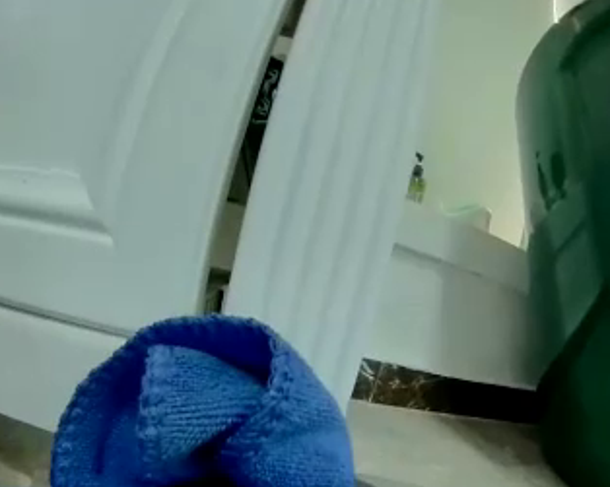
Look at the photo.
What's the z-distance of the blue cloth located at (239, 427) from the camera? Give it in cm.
6.7 cm, roughly.
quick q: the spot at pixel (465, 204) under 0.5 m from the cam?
Nope.
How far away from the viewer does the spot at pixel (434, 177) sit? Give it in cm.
80.4 cm or so.
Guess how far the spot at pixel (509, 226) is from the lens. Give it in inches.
Approximately 33.2 in.
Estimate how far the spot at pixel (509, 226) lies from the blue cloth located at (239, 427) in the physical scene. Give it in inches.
It comes to 40.4 in.
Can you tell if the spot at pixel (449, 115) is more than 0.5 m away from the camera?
Yep.
